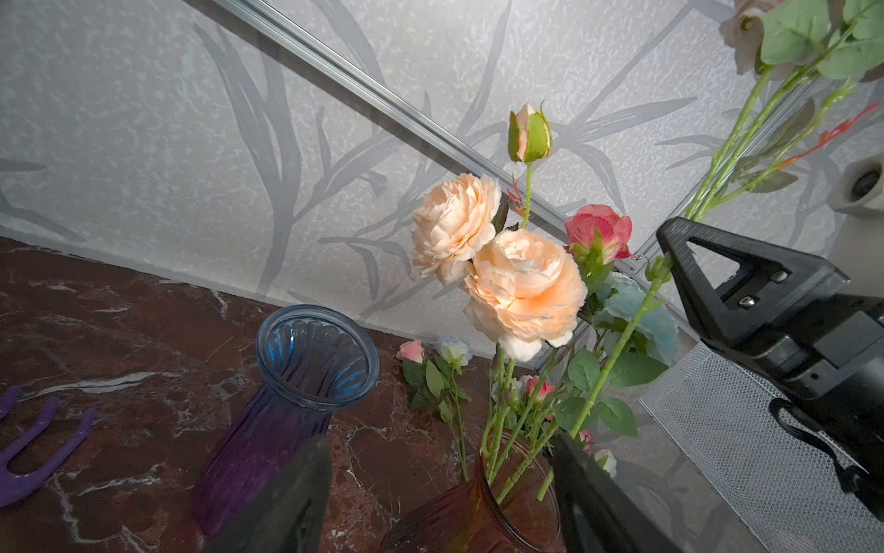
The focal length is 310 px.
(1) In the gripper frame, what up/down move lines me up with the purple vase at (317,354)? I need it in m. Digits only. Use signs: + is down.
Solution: 0.109
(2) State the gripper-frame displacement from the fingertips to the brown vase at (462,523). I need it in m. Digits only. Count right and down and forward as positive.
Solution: (0.020, 0.228, 0.094)
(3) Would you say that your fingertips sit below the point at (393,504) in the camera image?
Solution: no
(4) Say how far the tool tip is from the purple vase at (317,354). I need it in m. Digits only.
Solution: 0.233
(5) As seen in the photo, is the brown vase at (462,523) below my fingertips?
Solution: yes
